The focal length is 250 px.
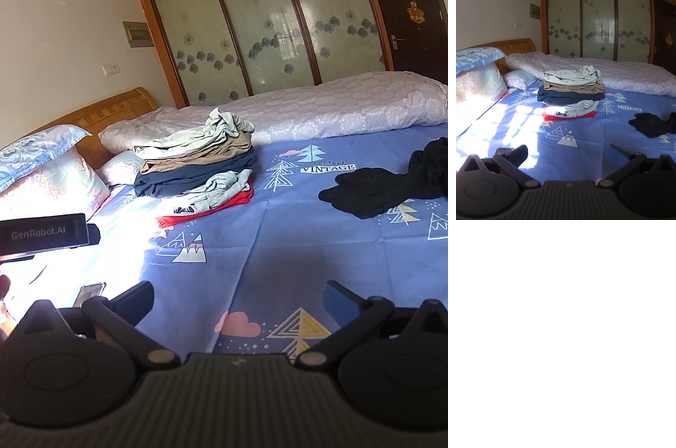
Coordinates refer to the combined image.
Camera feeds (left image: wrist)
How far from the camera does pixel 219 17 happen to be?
1744 mm

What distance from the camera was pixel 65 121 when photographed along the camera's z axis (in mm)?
1175

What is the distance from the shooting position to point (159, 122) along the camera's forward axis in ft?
4.937

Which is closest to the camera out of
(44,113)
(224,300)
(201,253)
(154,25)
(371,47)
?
(224,300)

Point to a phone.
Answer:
(87, 294)

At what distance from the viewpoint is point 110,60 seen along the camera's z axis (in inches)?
59.65

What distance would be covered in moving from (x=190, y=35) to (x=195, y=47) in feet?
0.447

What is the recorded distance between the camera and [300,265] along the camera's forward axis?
42.8cm

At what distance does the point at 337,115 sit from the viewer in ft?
2.761

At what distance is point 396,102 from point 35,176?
1.389 meters

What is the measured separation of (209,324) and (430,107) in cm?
103.6

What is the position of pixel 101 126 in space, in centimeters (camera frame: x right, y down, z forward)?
(-76.0, -59.5, 137.7)

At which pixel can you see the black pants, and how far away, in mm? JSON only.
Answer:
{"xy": [425, 178], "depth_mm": 433}

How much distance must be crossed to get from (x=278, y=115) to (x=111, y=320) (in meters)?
1.169

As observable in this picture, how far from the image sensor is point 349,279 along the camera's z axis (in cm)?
36.9

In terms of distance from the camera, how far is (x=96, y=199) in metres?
1.004

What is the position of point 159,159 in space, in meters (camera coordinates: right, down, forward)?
(-0.162, -0.160, 0.609)

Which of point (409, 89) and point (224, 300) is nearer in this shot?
point (224, 300)

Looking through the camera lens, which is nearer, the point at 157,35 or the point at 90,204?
the point at 90,204
